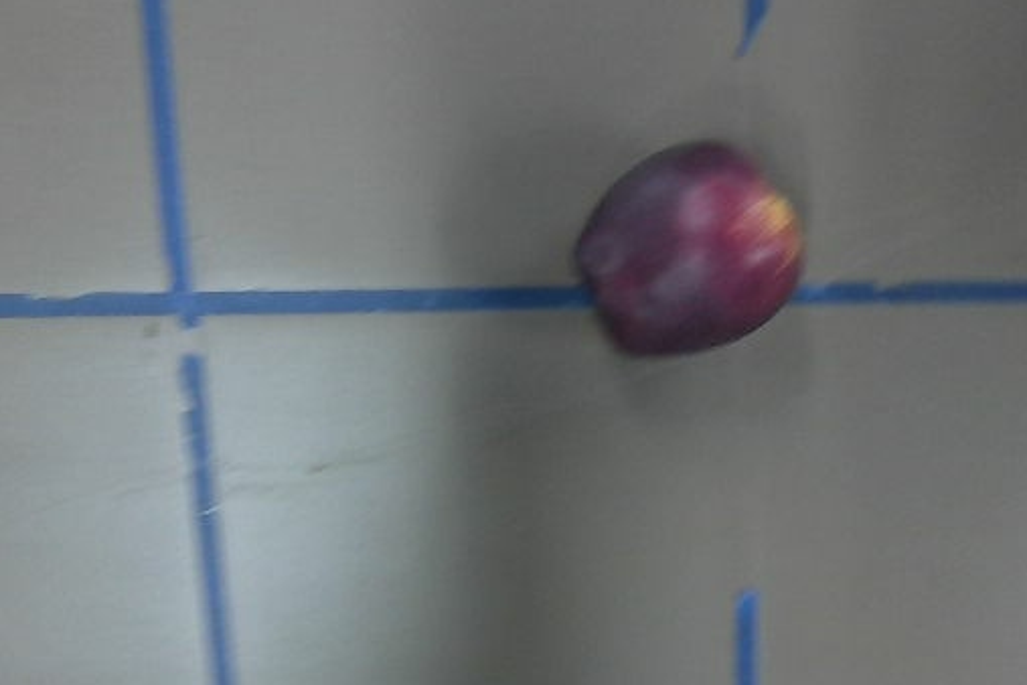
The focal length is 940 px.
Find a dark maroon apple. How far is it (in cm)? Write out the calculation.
Location: (689, 252)
Edges: (594, 298), (786, 201)
Span in pixels = √((786 - 594)² + (298 - 201)²) = 215 px
True span ≈ 8.6 cm
Distance from the camera = focal length · true span / span in pixels = 940 · 8.6 / 215 = 37.6 cm
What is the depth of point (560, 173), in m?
0.419
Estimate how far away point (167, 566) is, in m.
0.449
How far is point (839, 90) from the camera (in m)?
0.415
